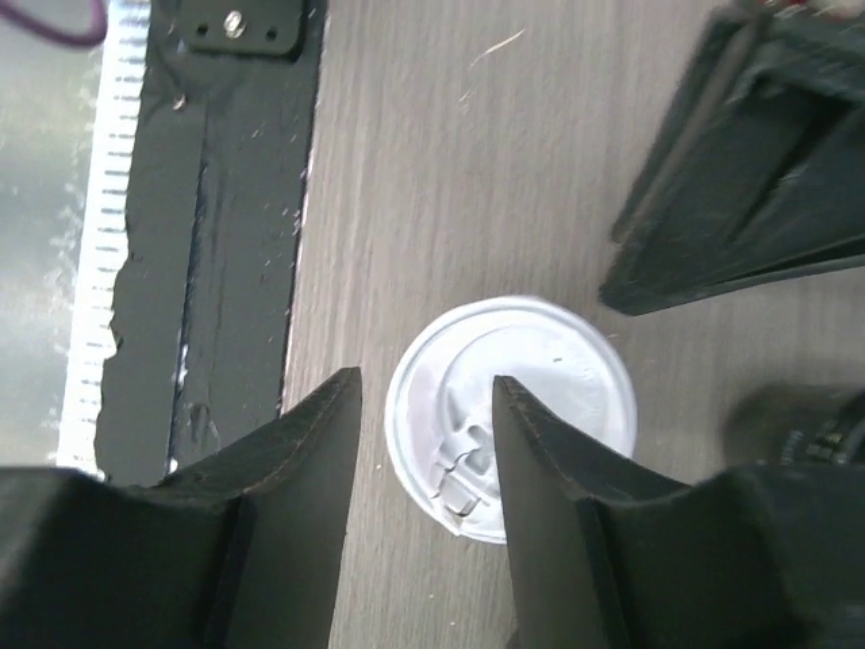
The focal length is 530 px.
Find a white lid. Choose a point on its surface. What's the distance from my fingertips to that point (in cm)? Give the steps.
Where the fingertips would meet: at (424, 388), depth ~ 14.9 cm
White lid: at (527, 338), depth ~ 18.9 cm
Ahead = object depth - fingertip depth = 18.9 - 14.9 = 4.0 cm
Right of the fingertips ~ 3.6 cm
Down from the fingertips ~ -1.3 cm
Distance = sqrt(ahead**2 + right**2 + down**2) = sqrt(4.0**2 + 3.6**2 + (-1.3)**2) = 5.5 cm
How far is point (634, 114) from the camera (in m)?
0.281
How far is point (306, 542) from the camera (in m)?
0.090
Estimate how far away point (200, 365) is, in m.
0.297
